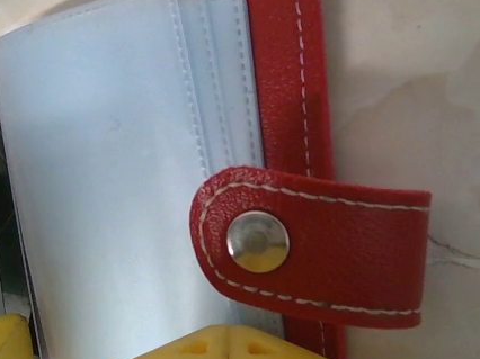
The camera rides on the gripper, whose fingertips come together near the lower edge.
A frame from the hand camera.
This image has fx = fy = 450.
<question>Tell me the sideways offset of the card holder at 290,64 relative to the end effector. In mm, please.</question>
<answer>Right 10 mm</answer>
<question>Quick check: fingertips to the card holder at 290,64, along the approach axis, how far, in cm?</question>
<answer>Roughly 1 cm</answer>
